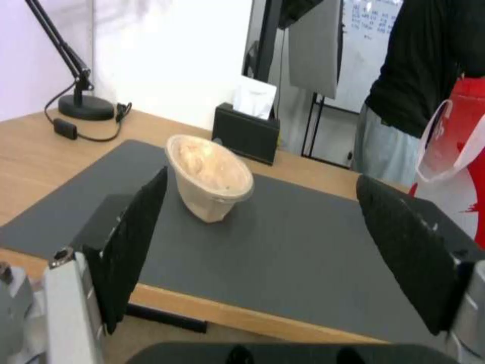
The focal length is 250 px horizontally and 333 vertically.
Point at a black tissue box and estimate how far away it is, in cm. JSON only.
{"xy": [250, 135], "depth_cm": 74.8}
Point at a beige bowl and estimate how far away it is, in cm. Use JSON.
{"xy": [201, 163], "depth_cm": 52.3}
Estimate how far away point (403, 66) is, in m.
1.233
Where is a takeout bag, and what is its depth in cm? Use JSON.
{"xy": [450, 166], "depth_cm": 49.6}
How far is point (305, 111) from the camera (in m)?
3.387
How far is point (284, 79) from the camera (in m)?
3.269
